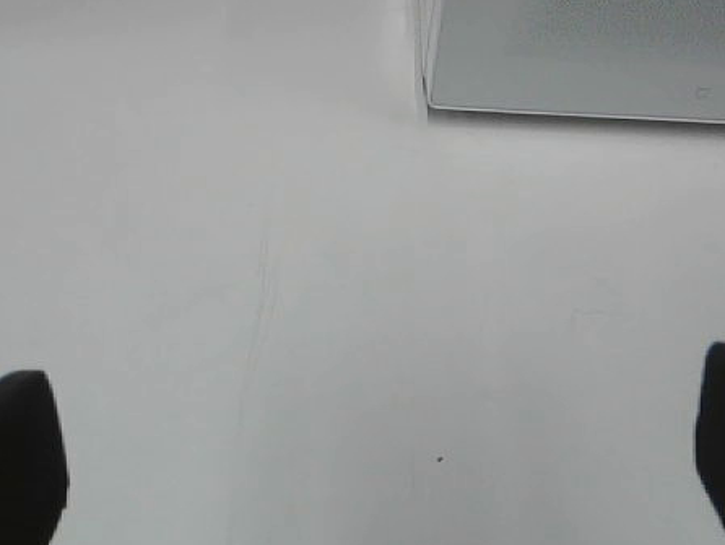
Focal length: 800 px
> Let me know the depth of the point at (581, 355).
43.0cm
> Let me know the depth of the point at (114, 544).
36.8cm
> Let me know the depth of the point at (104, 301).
45.4cm
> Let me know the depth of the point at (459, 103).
54.1cm
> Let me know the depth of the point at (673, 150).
53.2cm
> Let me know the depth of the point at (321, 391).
41.6cm
